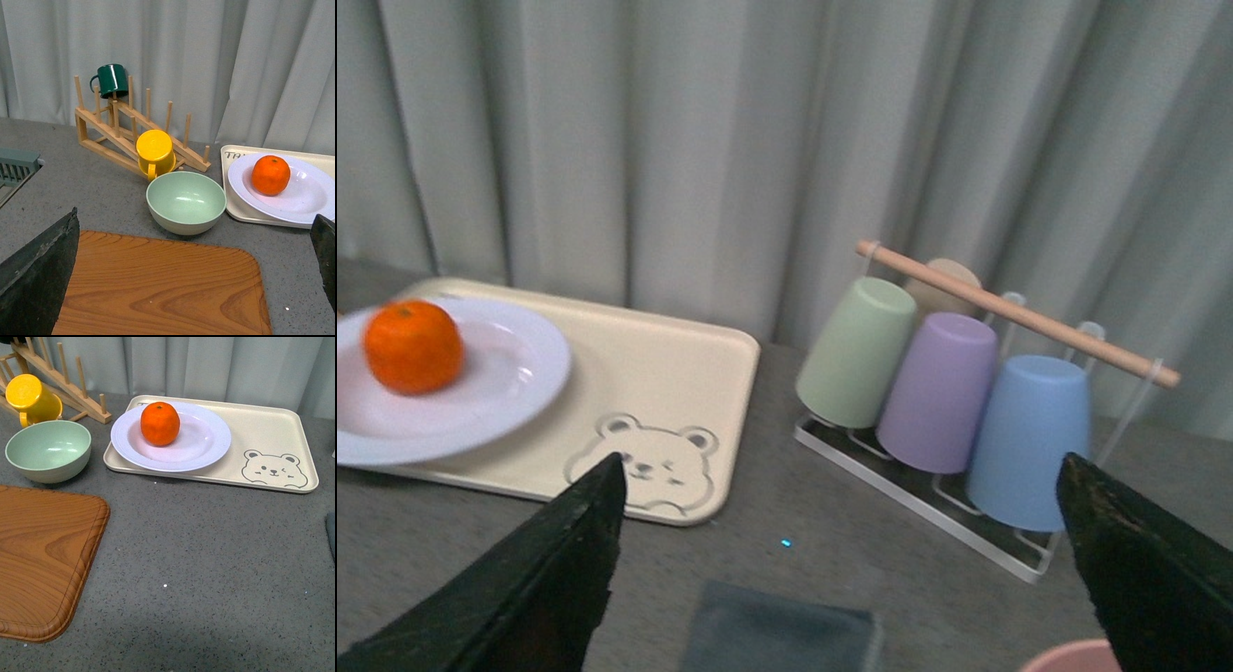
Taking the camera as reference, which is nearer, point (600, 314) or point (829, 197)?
point (829, 197)

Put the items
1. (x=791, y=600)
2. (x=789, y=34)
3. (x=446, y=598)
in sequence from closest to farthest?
(x=446, y=598)
(x=791, y=600)
(x=789, y=34)

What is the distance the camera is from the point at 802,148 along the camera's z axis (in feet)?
1.828

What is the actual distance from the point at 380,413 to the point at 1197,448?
0.812 meters

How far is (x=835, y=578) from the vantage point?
0.397 m

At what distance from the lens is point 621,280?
0.638 meters

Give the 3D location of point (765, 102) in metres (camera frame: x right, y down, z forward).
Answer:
(-0.020, -0.222, 0.512)

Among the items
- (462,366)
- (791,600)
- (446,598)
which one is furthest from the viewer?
(462,366)

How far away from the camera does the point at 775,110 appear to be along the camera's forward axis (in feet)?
1.706

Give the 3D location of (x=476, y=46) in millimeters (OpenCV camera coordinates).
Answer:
(-287, -274, 511)

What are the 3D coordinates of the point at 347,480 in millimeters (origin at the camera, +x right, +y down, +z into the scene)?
(-322, 101, 405)

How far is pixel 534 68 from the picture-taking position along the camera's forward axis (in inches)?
19.60

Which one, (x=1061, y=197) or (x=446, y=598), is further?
(x=1061, y=197)

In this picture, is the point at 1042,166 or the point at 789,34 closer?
the point at 789,34

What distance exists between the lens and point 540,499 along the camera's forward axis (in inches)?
16.13

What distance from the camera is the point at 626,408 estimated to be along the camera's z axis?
511 millimetres

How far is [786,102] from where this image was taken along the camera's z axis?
0.519 m

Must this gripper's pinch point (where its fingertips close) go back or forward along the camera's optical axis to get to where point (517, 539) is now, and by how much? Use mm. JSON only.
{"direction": "back", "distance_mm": 24}

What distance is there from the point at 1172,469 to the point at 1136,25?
0.429 m

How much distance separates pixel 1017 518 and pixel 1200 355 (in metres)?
0.379

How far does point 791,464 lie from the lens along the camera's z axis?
1.598ft

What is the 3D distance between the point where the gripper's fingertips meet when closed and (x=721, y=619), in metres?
0.290

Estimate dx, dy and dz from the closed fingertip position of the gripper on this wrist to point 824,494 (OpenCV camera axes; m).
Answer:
(0.024, 0.102, 0.363)

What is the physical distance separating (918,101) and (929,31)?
5.9cm

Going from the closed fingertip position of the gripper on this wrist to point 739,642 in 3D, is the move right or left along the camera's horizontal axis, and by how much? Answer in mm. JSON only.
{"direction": "left", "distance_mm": 36}

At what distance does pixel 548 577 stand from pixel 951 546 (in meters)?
0.419

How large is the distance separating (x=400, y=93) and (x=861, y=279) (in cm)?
46.9
